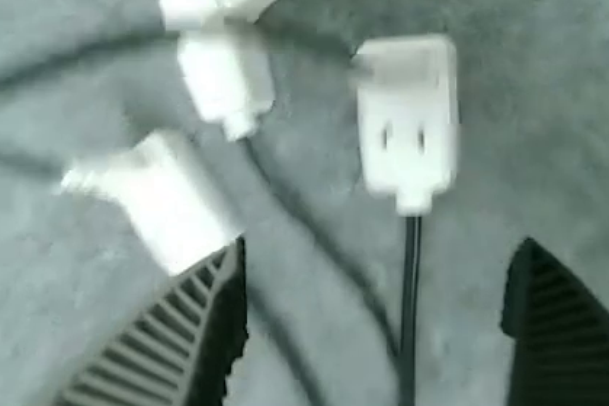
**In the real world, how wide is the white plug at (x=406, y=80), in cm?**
2.9 cm.

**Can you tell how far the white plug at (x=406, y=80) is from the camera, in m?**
0.195 m.

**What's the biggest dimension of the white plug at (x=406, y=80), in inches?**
2.1 in.

